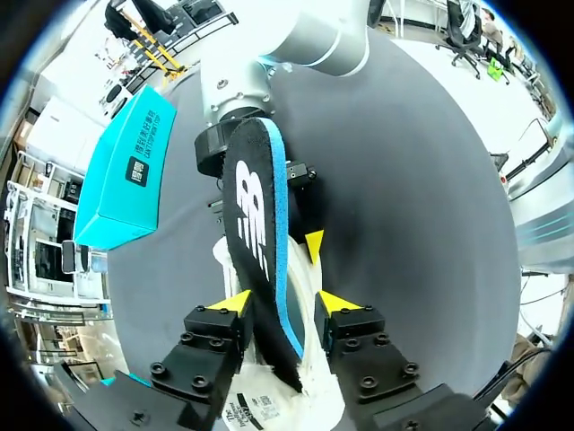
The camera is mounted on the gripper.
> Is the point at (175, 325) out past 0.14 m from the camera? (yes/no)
Yes.
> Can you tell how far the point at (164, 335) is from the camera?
I'd estimate 0.266 m.
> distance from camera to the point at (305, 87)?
That's 0.299 m.
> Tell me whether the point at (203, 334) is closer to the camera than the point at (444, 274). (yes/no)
Yes.
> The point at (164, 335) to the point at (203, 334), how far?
Estimated: 0.329 m.
